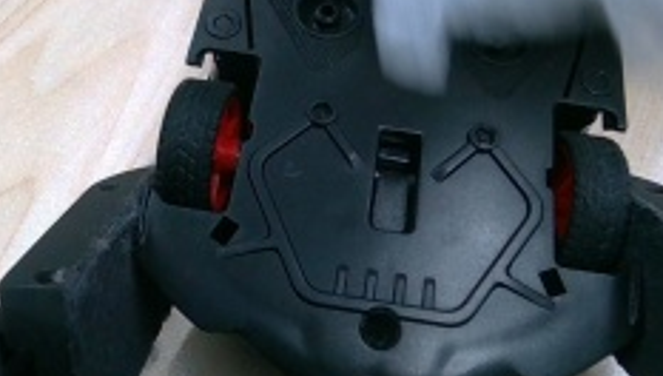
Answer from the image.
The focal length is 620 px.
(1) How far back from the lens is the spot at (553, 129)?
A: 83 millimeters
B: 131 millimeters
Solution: A
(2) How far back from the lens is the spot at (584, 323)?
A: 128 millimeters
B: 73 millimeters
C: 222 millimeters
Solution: B
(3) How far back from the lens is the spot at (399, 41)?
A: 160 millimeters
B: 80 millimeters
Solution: B
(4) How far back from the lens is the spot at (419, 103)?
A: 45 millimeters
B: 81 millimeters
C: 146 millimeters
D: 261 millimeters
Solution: B
